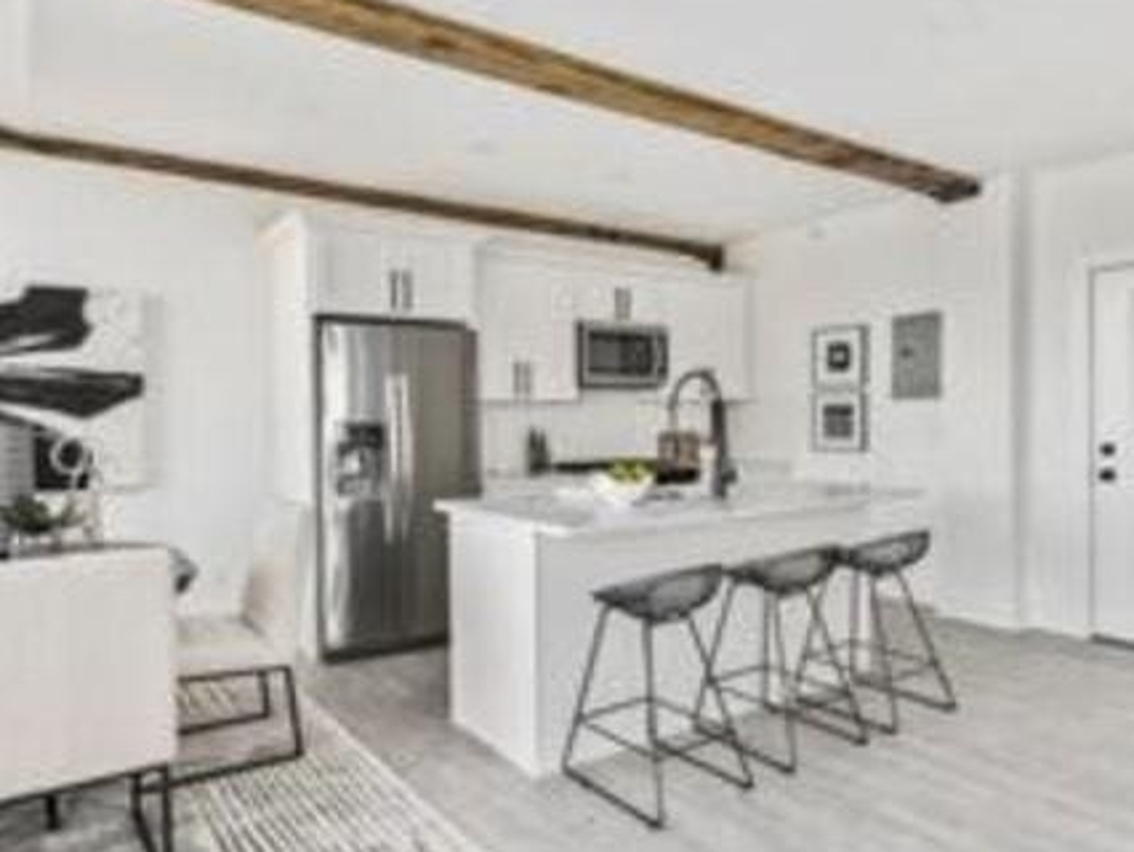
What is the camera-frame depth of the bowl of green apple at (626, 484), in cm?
337.3
